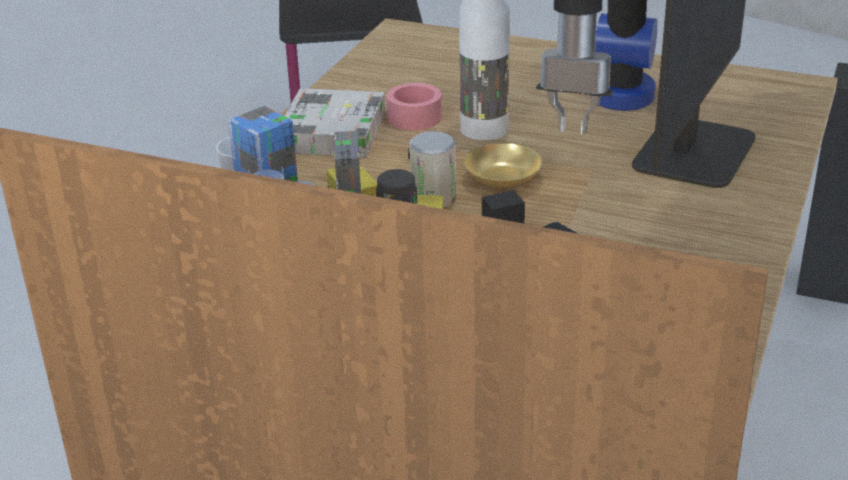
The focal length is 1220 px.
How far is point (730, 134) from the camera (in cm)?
216.9
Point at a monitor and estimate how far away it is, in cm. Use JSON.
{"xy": [682, 90], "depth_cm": 193.0}
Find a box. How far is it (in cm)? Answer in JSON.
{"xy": [332, 116], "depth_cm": 219.4}
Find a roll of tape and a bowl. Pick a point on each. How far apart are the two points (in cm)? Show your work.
Roll of tape: pixel (414, 106), depth ≈ 220.9 cm
Bowl: pixel (502, 164), depth ≈ 210.4 cm
Gap across the image ≈ 18.9 cm
Depth gap = 220.9 − 210.4 = 10.5 cm
Total distance = √(gap across the image² + depth gap²) = √(18.9² + 10.5²) = 21.6 cm
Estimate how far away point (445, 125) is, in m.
2.25
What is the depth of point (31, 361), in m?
3.09
